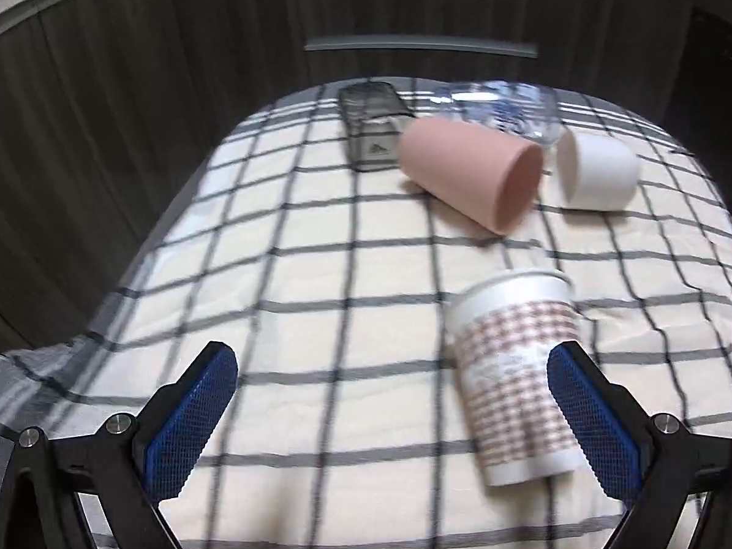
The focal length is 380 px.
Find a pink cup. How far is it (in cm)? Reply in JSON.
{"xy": [482, 171], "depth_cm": 24.6}
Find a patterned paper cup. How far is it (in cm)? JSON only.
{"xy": [506, 323], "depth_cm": 15.8}
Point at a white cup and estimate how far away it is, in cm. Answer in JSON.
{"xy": [598, 168], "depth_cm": 25.7}
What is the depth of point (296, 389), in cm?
19.9
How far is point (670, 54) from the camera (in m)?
0.698
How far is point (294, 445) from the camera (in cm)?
17.4
